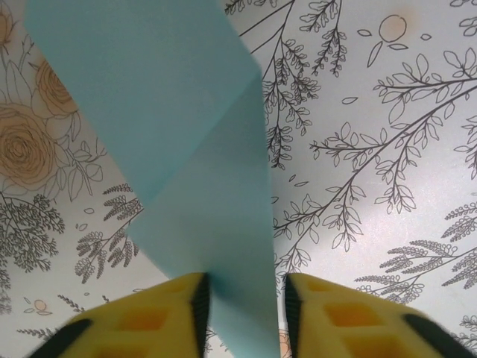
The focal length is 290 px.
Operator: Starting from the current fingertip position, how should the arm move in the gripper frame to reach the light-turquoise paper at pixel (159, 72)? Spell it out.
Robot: Thirty-five millimetres to the left, sixty millimetres up, fifty-five millimetres forward.
